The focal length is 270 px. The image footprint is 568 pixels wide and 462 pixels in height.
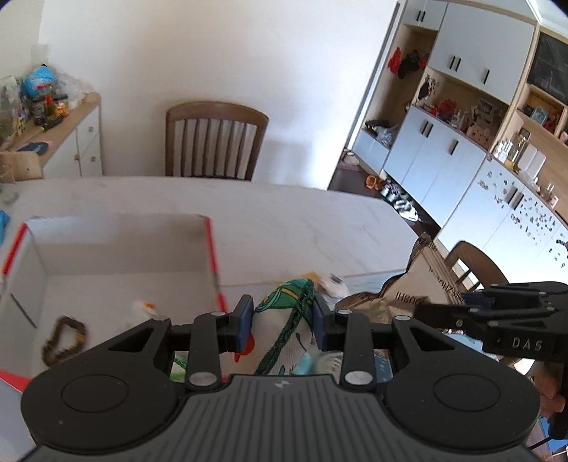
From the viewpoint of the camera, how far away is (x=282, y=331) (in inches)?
4.83

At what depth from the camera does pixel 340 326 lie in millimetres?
100

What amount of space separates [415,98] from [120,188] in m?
2.761

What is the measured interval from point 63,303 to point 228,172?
1.079 metres

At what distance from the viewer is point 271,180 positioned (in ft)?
4.900

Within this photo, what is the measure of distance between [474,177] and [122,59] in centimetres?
245.7

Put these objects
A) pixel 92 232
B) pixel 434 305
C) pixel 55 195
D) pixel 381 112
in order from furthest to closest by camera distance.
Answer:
pixel 381 112, pixel 55 195, pixel 92 232, pixel 434 305

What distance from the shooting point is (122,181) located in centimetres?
51.9

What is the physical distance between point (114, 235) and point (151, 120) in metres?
0.963

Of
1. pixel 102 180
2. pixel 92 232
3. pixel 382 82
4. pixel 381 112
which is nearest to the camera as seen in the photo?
pixel 92 232

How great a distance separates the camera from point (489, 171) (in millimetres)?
1579

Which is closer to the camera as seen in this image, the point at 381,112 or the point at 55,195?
the point at 55,195

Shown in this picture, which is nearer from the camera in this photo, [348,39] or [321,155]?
[348,39]

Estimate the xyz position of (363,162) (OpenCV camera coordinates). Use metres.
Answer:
(1.004, -0.884, 3.043)

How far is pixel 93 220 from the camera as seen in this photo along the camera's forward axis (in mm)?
287

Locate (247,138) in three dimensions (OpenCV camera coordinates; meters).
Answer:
(-0.160, -0.456, 1.187)

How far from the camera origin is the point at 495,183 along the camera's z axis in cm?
153.7

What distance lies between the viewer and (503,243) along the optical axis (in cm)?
150.1

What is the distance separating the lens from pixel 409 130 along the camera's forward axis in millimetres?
2329

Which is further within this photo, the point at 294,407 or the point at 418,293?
the point at 418,293

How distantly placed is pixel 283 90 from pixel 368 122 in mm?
2229

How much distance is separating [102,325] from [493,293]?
0.447 m

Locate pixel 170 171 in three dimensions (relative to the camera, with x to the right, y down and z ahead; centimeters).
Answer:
(-51.3, -29.6, 112.6)
